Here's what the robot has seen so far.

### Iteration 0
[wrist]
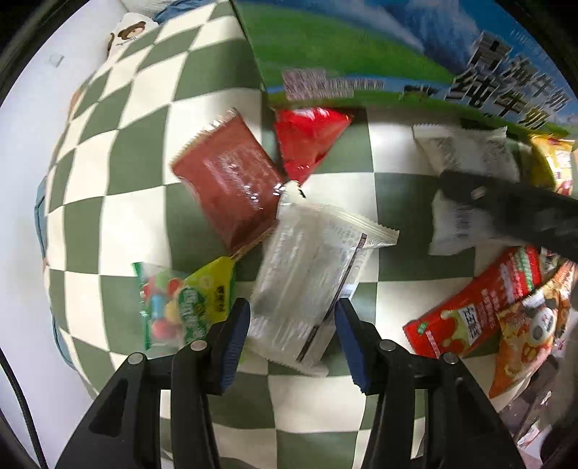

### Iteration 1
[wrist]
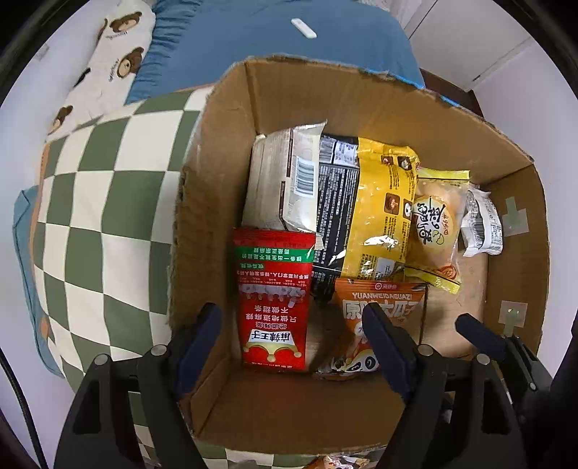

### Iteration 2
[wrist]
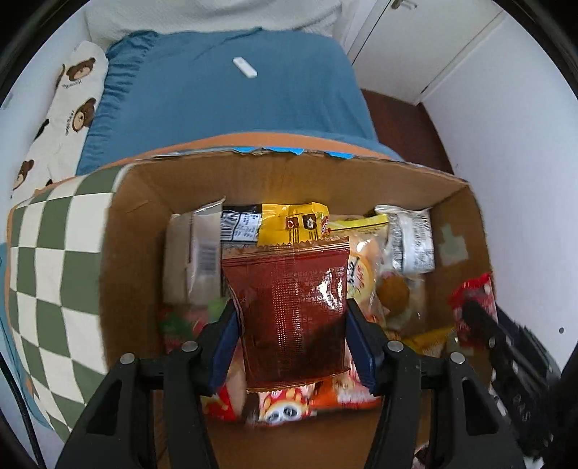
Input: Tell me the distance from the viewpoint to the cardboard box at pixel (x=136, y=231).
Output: 0.152 metres
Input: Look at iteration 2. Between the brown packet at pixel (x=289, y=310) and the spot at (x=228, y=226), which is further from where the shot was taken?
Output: the spot at (x=228, y=226)
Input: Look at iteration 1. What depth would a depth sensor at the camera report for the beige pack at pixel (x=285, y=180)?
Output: 0.161 metres
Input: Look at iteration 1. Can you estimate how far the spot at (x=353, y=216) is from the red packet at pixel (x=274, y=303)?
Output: 0.092 metres
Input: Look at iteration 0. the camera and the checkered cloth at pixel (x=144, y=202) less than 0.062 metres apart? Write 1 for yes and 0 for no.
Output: 0
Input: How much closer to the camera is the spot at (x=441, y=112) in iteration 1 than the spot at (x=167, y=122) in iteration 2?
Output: 0.469 metres
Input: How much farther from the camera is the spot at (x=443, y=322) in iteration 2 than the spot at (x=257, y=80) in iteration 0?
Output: 0.090 metres
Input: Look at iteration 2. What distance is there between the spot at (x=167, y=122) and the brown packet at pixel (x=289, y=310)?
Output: 0.792 metres
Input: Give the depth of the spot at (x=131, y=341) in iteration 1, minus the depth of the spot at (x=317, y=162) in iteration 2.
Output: 0.033 metres
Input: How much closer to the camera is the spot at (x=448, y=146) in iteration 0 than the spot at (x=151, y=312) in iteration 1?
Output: 0.086 metres
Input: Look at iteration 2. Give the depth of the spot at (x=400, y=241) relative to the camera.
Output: 0.228 metres
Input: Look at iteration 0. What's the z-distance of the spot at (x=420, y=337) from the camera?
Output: 0.120 metres
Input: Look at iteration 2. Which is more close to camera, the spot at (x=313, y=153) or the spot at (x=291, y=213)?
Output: the spot at (x=313, y=153)
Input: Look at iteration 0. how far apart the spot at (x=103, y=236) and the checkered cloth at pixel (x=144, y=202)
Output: 0.058 metres
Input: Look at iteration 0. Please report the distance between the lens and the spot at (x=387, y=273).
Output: 0.125 metres
